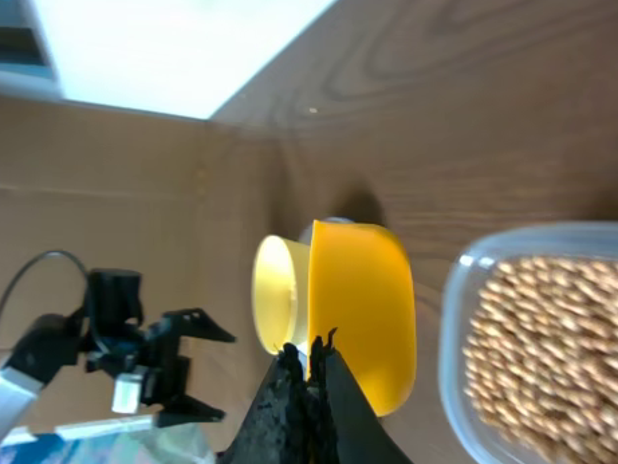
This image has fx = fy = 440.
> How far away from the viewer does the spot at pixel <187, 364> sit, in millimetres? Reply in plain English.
The range from the camera to the spot at pixel <187, 364> is 567 millimeters.
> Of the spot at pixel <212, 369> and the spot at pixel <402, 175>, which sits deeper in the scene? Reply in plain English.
Between the spot at pixel <212, 369> and the spot at pixel <402, 175>, the one lying at greater depth is the spot at pixel <212, 369>.
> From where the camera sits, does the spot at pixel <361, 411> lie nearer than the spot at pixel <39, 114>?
Yes
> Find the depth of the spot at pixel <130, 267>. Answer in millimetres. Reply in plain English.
Along the camera's viewing axis, the spot at pixel <130, 267> is 1123 millimeters out.
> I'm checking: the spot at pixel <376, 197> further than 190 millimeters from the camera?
Yes
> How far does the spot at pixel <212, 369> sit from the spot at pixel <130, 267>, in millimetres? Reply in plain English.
The segment joining the spot at pixel <130, 267> and the spot at pixel <212, 369> has a length of 358 millimeters.
